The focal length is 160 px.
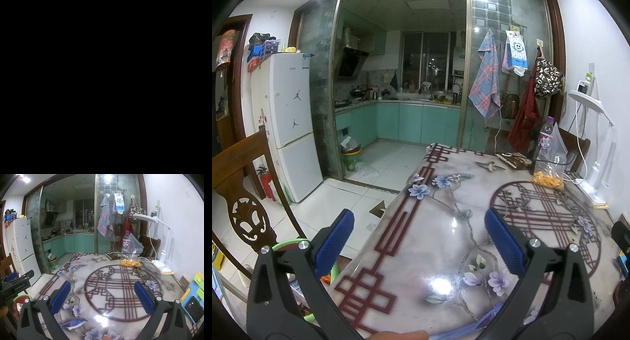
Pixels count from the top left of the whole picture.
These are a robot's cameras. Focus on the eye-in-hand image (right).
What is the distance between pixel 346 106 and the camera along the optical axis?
1845 mm

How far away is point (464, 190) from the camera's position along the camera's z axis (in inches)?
17.30

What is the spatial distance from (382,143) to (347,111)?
104.5 centimetres

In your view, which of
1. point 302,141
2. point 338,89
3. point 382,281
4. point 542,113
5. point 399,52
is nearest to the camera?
point 382,281

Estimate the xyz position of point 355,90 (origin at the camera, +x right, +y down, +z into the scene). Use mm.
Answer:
(-1092, -1233, 2331)

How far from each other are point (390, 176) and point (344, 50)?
1.915m

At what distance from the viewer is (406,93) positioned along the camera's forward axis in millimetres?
2929

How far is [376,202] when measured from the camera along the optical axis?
1.429 m

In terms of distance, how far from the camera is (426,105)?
2491 mm

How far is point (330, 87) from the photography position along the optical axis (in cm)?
123.3

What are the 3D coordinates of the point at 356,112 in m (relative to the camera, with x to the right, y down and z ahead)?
(-0.904, -0.735, 2.084)

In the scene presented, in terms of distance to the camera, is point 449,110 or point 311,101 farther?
point 449,110

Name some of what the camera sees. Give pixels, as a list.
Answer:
- green-rimmed bin [289, 242]

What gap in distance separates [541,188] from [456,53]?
9.439 feet

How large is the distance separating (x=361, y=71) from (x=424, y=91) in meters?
1.345

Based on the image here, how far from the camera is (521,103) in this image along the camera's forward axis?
2.870ft

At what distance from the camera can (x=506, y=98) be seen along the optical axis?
0.915 metres

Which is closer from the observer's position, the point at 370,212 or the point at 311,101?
the point at 370,212
